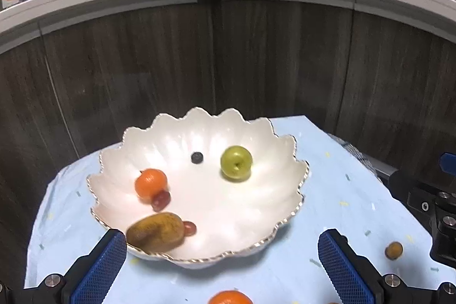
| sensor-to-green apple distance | 33 cm |
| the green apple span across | 5 cm |
